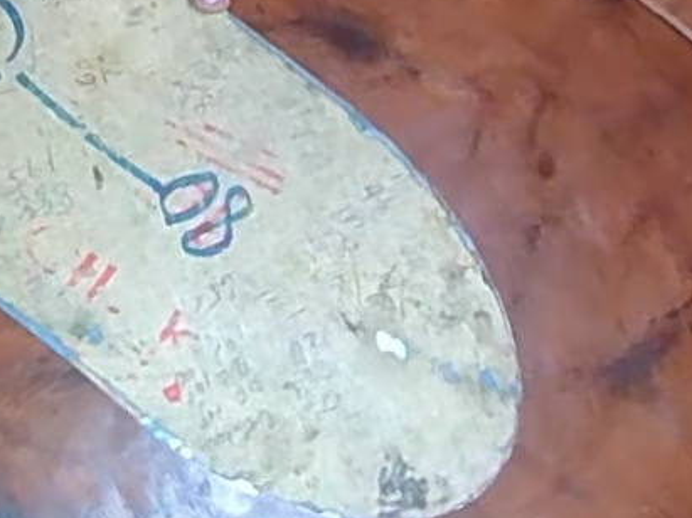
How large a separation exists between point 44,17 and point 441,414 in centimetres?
22.5

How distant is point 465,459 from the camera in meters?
0.401

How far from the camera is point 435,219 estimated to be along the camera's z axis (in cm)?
41.6

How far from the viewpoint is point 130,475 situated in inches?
14.74

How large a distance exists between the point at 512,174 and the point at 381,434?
0.121 metres

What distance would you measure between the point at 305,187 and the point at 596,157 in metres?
0.122

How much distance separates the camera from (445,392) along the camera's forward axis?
0.403m

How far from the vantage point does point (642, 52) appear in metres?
0.451

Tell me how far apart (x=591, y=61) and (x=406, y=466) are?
0.615 feet

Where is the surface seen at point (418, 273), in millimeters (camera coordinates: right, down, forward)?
(27, 5, 410)

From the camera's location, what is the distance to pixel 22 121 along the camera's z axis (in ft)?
1.260

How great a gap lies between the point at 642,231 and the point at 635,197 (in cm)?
1.4

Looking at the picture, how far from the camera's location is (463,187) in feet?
1.384

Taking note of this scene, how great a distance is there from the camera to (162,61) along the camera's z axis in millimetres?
400

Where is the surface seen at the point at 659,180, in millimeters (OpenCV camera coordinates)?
(126, -33, 441)

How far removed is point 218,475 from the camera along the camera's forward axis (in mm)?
381

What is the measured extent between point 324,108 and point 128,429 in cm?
15.2

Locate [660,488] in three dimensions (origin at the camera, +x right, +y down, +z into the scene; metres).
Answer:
(0.118, 0.088, 0.420)
